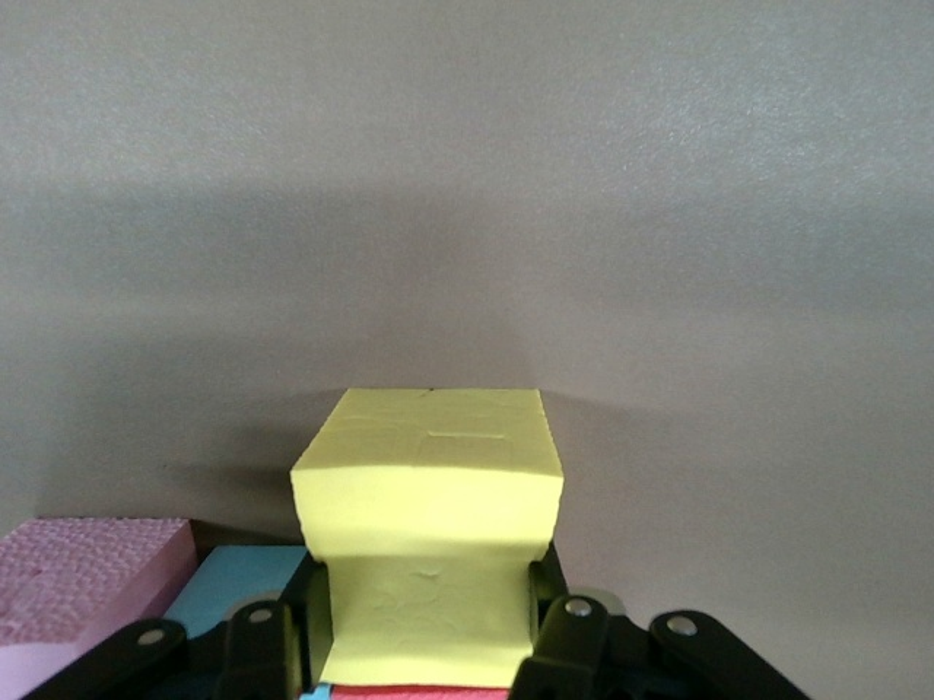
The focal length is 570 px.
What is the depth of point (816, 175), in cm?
16.1
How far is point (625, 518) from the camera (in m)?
0.19
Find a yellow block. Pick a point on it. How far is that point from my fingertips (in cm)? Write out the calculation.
Where the fingertips would meet: pixel (433, 557), depth ≈ 16.4 cm
Yellow block: pixel (426, 489), depth ≈ 12.8 cm
Ahead = object depth - fingertip depth = 12.8 - 16.4 = -3.6 cm
Right of the fingertips ≈ 0.1 cm
Down from the fingertips ≈ -2.9 cm
Straight-line distance = sqrt(ahead^2 + right^2 + down^2) = sqrt((-3.6)^2 + 0.1^2 + (-2.9)^2) = 4.6 cm
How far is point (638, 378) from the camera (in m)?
0.18
